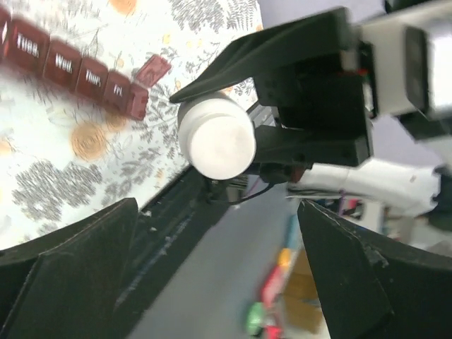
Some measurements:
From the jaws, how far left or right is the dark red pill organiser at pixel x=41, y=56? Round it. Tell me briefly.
Something like 15 cm left.

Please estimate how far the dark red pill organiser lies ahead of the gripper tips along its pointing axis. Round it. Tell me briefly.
13 cm in the pointing direction.

